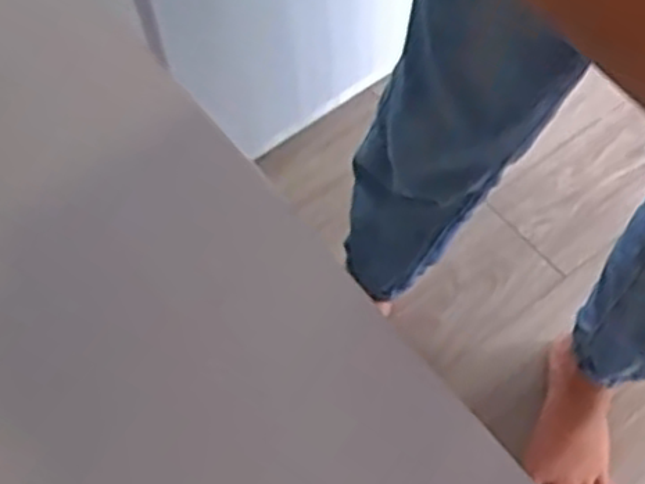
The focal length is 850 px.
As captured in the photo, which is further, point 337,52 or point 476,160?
point 337,52

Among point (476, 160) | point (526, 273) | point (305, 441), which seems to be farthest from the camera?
point (526, 273)

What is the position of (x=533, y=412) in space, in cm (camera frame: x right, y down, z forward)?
(24.7, 20.0, 100.3)

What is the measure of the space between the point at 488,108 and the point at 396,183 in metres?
0.146

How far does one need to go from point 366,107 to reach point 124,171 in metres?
0.712

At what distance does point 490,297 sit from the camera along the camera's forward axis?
1.105 m

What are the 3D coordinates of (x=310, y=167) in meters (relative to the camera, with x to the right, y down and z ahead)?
(-0.018, -0.107, 1.215)

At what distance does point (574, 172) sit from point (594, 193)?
0.152ft

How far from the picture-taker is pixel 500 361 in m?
1.048

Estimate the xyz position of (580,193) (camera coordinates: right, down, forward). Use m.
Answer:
(0.353, -0.066, 1.176)

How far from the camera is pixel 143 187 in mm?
609

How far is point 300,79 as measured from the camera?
108.5 cm

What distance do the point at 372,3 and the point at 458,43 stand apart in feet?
1.580

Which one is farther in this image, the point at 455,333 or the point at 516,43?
the point at 455,333

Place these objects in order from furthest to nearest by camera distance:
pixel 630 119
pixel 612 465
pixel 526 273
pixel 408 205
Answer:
pixel 630 119, pixel 526 273, pixel 612 465, pixel 408 205

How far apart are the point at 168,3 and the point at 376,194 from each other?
0.948ft

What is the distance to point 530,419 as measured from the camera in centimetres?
100.0

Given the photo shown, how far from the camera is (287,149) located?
1.234 metres

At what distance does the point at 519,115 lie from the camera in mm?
648

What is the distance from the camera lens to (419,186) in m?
0.736

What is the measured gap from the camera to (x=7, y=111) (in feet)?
1.830

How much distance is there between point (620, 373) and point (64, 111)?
63.0cm

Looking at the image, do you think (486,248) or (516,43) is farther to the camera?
(486,248)
